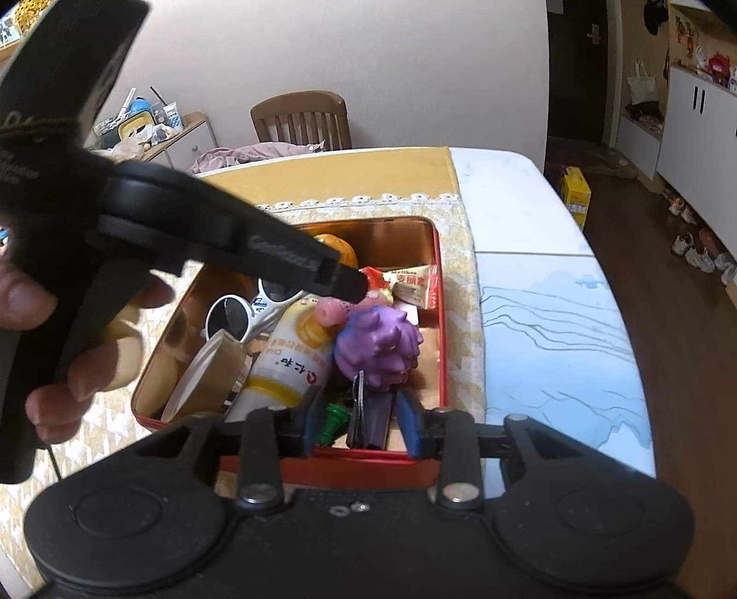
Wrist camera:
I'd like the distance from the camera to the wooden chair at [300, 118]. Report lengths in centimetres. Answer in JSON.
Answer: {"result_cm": 108.0}
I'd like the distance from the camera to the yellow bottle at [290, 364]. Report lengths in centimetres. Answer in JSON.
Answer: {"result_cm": 19.1}
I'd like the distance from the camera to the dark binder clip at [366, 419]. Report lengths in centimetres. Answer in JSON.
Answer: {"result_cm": 18.7}
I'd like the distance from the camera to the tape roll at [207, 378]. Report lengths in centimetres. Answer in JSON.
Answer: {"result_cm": 17.1}
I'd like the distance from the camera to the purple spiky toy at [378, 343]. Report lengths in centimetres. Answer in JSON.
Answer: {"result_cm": 18.8}
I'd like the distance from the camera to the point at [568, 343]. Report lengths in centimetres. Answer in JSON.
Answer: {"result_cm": 23.0}
